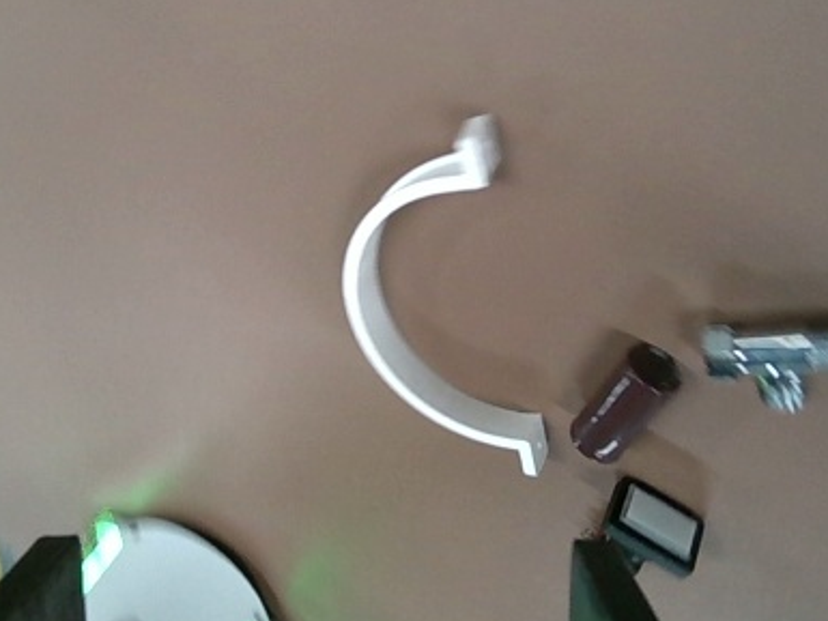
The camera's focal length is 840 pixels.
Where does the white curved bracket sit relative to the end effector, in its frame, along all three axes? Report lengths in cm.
right: 4.9 cm, up: 8.9 cm and forward: 22.6 cm

